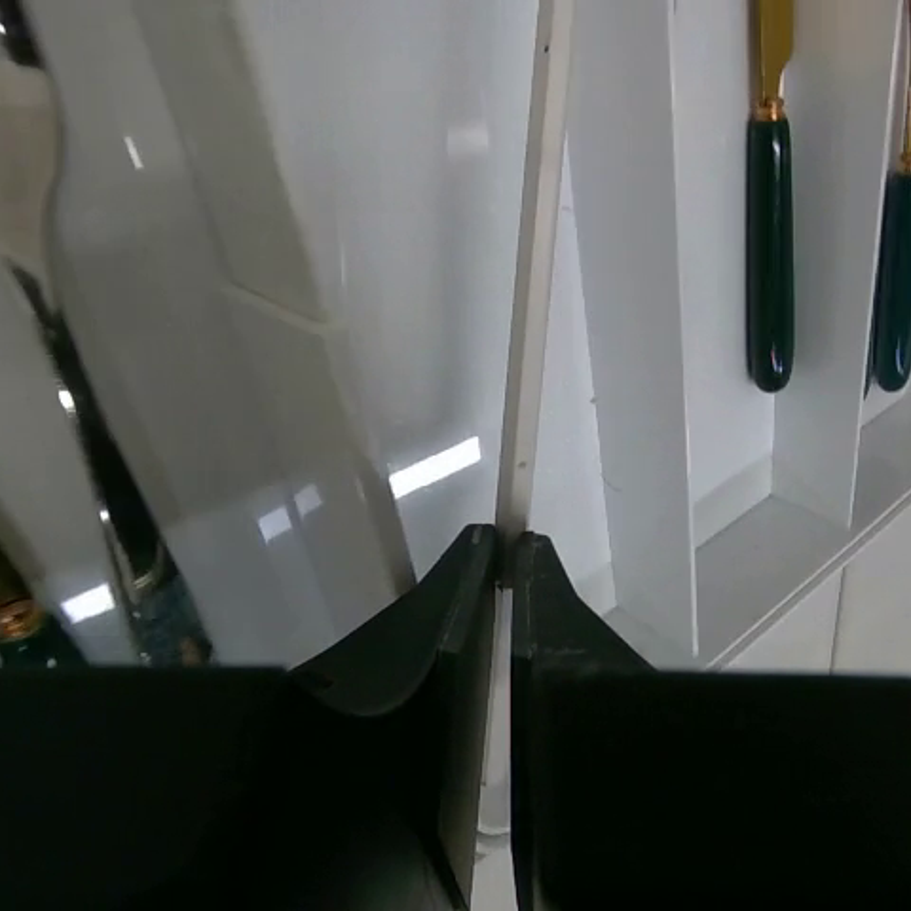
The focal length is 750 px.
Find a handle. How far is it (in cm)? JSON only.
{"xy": [769, 150], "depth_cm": 19.8}
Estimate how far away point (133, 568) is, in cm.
13.7
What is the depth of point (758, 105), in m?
0.194
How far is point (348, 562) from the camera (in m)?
0.163
